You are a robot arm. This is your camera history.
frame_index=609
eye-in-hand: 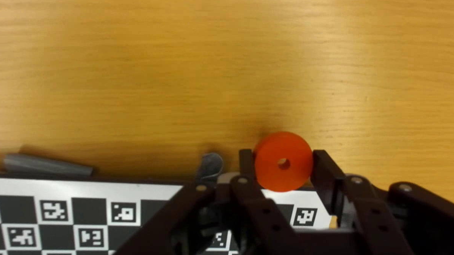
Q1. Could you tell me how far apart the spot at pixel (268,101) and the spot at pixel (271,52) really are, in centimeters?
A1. 3.2 centimetres

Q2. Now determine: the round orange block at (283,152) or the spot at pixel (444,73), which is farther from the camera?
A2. the spot at pixel (444,73)

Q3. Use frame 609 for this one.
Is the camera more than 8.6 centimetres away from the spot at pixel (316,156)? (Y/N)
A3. Y

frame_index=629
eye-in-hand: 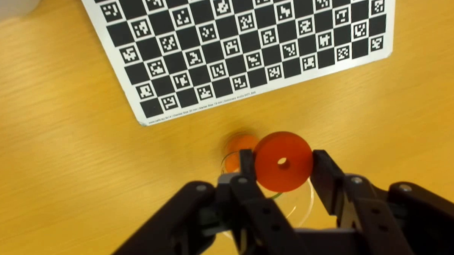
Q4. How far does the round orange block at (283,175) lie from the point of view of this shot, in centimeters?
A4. 16.0 centimetres

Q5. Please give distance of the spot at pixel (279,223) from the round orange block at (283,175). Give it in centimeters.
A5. 7.2 centimetres

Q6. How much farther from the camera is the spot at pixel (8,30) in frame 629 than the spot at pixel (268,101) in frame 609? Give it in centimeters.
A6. 8.0 centimetres

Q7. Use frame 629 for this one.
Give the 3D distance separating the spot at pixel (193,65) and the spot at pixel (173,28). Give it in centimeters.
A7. 4.0 centimetres

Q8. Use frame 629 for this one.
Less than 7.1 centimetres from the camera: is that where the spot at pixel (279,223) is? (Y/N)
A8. N

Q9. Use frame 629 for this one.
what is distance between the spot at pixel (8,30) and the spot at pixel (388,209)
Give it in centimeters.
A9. 33.3 centimetres

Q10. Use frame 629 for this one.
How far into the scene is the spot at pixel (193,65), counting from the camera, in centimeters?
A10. 28.9 centimetres

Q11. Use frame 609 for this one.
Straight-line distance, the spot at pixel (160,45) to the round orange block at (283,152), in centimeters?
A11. 9.7 centimetres

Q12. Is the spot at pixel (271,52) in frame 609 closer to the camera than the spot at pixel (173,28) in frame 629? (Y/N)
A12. Y

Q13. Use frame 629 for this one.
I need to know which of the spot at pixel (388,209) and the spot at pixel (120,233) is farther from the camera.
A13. the spot at pixel (120,233)

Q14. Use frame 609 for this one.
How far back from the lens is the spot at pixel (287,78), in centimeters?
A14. 18.2 centimetres

